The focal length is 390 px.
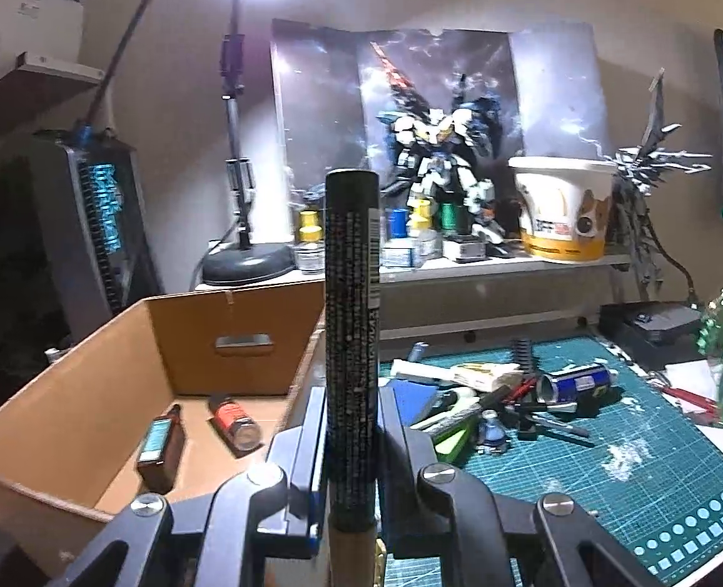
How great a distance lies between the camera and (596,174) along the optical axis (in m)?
0.431

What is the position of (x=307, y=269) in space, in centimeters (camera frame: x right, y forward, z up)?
(-7.3, 51.7, 3.2)

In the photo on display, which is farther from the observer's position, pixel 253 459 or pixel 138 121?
pixel 138 121

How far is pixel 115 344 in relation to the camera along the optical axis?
1.261ft

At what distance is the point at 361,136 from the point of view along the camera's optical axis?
0.595 metres

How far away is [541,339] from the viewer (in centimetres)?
58.5

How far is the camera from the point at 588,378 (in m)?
0.397

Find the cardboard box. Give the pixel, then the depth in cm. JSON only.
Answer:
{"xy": [118, 384], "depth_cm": 37.9}

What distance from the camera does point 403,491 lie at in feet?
0.247

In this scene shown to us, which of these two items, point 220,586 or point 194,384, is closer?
point 220,586

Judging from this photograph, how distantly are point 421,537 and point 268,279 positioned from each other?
18.80 inches

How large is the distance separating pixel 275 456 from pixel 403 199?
53.1cm

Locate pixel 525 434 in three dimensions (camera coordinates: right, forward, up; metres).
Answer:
(0.176, 0.369, -0.150)

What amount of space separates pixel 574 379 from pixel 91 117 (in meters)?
0.707

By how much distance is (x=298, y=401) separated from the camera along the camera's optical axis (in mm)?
225

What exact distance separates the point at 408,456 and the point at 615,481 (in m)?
0.341

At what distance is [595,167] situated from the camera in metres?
0.420

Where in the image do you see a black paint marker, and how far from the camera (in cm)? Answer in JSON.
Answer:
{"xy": [353, 321], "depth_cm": 8.9}

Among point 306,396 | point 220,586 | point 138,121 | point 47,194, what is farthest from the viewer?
point 138,121
